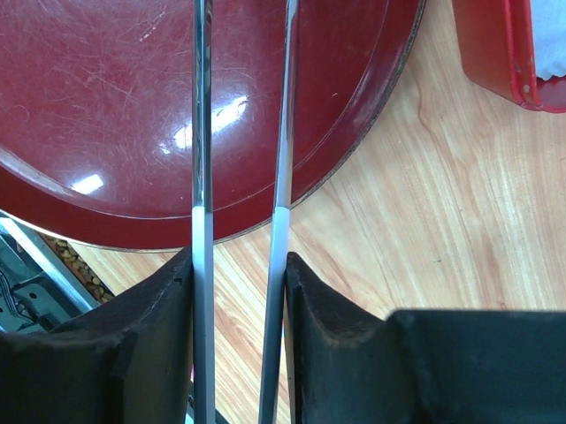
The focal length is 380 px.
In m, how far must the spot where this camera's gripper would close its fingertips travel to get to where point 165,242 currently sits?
0.101

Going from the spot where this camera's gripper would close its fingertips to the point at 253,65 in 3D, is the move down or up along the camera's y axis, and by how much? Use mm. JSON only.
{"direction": "up", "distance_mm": 94}

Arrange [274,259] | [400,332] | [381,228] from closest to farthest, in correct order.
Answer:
[400,332], [274,259], [381,228]

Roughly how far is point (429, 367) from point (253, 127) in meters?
0.194

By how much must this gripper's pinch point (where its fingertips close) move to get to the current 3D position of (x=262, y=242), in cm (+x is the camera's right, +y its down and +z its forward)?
(0.2, 0.3, 10.7)

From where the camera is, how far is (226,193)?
0.771 ft

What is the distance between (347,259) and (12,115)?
22.9 cm

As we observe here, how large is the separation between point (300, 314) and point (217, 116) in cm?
15.4

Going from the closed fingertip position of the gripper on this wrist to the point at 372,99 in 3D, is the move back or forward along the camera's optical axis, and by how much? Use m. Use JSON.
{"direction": "forward", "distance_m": 0.039}

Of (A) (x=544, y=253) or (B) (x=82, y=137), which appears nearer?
(B) (x=82, y=137)

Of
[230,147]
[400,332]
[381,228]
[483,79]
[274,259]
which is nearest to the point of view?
[400,332]

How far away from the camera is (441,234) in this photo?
9.64 inches

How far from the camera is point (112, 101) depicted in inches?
8.24

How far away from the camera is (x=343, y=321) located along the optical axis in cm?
7.8

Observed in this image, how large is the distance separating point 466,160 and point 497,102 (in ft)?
0.110

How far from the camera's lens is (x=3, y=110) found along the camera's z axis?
0.705 feet

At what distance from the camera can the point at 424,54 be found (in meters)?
0.195

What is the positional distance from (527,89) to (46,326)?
35.6 cm

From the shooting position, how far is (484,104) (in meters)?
0.205

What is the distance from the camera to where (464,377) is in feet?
0.104

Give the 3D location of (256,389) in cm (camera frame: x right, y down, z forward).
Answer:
(-2.3, 15.5, 33.0)

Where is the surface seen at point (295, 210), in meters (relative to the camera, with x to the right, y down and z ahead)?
(0.008, -0.001, 0.243)

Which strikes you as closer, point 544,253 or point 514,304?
point 544,253

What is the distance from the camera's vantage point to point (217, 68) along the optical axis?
19.9cm

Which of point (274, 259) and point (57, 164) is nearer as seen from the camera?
point (274, 259)

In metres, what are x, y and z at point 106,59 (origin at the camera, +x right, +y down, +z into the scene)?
(-0.096, -0.083, 0.198)

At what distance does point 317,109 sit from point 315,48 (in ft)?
0.101
